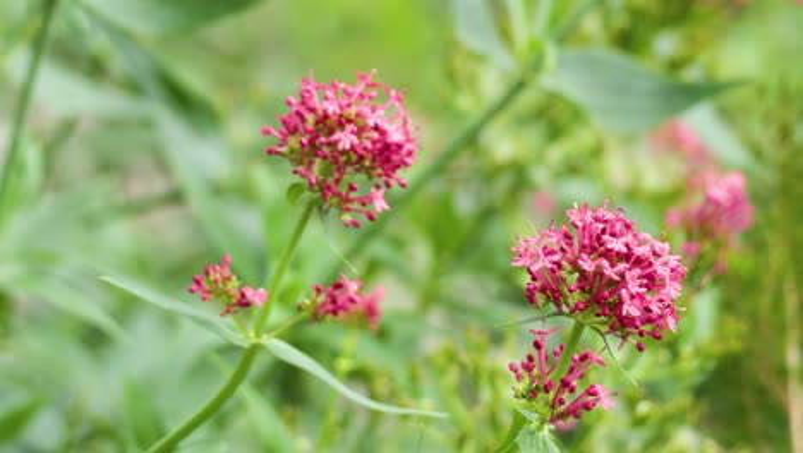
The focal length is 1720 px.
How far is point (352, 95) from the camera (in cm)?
39.6
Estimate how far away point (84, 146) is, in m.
0.82
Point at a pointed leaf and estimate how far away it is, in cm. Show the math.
Location: (623, 90)
Opposite edges: (546, 76), (731, 84)
Apparent size = √((731 − 546)² + (84 − 76)²) = 185 px
True size ≈ 6.5 cm
Depth = focal length × true size ÷ apparent size = 1720 × 6.5 ÷ 185 = 60.4 cm
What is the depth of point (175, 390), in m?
0.58
